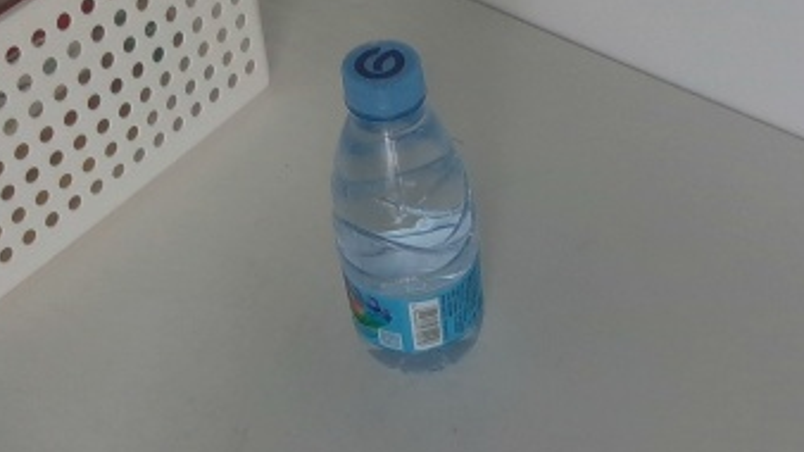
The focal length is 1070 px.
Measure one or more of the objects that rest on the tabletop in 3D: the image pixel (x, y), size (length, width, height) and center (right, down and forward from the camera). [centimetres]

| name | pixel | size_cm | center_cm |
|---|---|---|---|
| clear plastic water bottle | [400, 186] | [5.3, 4.0, 17.1] | [0.3, 0.9, 47.5] |

